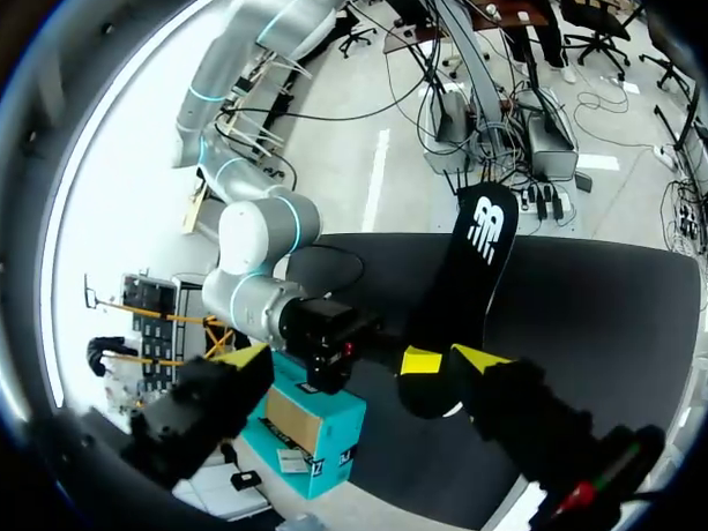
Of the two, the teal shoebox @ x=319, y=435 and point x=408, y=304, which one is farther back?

Point x=408, y=304 is further away.

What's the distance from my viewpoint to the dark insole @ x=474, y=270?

About 0.7 ft.

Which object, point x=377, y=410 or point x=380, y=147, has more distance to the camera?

point x=380, y=147

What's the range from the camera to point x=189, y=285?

About 8.0 ft.

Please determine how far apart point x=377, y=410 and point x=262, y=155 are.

approx 11.5 ft

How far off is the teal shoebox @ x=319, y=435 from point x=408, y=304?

It's about 1.1 ft.

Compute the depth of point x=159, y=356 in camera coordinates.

6.4 ft from the camera.

